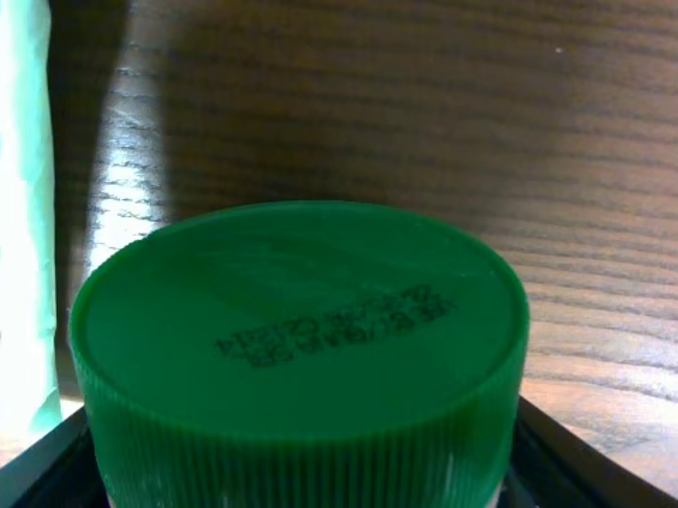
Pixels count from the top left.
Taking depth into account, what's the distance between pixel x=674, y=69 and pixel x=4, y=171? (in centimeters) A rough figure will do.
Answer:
13cm
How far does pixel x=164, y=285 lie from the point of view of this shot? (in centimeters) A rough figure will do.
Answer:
7cm
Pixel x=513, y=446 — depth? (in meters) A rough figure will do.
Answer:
0.07m
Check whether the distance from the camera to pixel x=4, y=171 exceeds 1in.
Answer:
yes
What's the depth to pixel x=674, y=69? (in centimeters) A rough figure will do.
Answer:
10cm
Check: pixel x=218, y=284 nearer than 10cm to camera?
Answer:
yes
